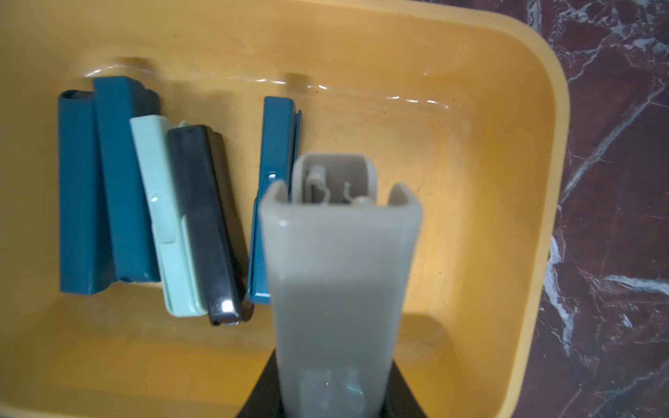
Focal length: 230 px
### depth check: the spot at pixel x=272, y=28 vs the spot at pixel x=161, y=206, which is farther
The spot at pixel x=161, y=206 lies farther out.

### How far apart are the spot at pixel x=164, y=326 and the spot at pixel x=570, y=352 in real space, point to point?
~0.371m

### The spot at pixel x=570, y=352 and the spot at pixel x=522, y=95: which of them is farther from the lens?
My answer is the spot at pixel x=570, y=352.

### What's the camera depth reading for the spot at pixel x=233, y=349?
0.204m.

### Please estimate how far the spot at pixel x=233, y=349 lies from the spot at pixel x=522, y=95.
0.276m or so.

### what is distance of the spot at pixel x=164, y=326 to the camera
The camera is 0.207m from the spot at pixel x=164, y=326.

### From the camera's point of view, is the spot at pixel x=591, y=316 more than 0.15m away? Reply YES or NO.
YES

